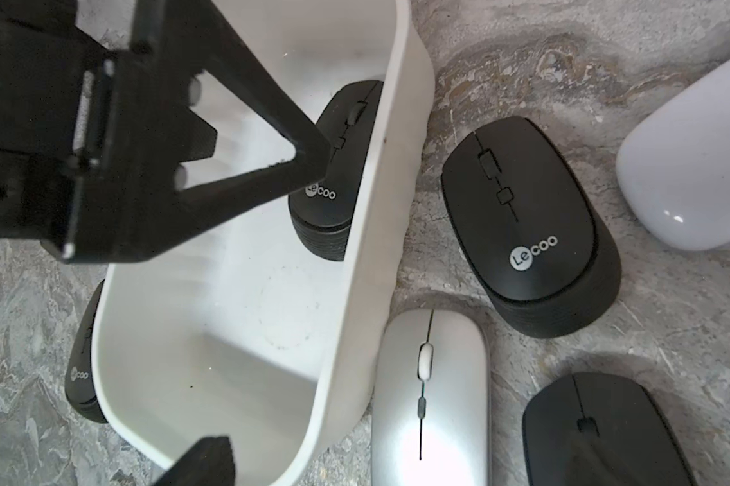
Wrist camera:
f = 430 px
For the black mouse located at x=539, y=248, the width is 2.2 in.
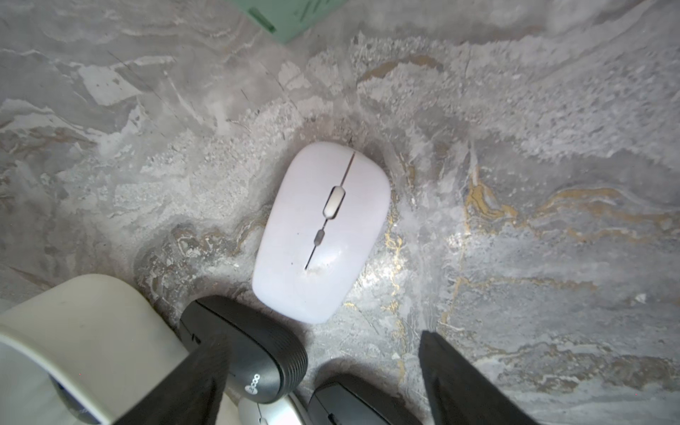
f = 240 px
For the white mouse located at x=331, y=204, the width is 2.2 in.
